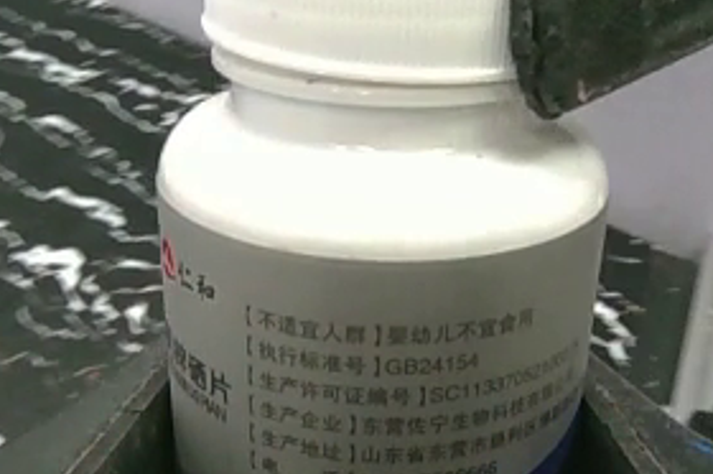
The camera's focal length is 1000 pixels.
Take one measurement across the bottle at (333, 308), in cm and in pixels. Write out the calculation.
Actual size ≈ 4.6 cm
Opposite edges: (166, 308), (592, 308)
Apparent size = 592 - 166 = 426 px
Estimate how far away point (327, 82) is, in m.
0.093
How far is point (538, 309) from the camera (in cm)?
10.1
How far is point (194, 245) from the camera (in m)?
0.101
